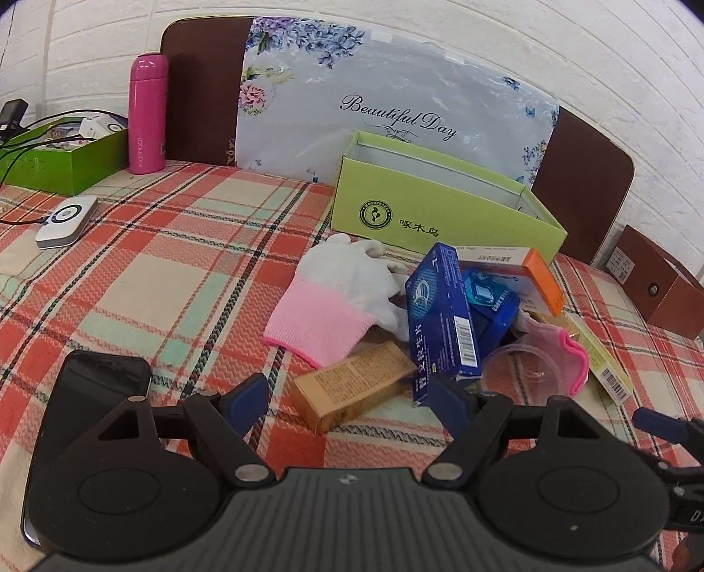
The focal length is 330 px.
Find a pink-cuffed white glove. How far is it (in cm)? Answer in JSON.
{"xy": [341, 288], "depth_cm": 24.1}
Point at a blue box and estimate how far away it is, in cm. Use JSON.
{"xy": [443, 340], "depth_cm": 20.1}
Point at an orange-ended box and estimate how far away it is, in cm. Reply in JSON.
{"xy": [522, 271], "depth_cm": 22.0}
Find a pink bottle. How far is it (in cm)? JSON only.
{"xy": [150, 68], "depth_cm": 32.2}
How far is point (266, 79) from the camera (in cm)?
39.0
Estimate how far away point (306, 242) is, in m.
0.339
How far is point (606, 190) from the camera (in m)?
0.431
